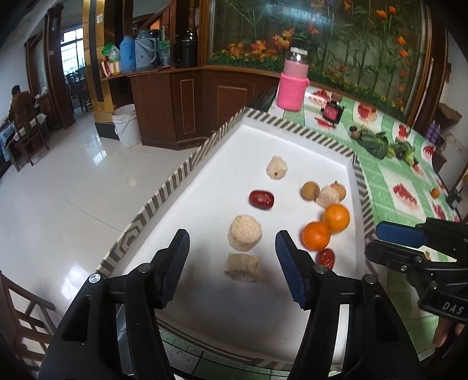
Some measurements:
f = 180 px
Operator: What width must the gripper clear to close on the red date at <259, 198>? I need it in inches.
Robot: 1.1 in
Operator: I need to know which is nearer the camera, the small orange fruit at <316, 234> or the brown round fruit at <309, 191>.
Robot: the small orange fruit
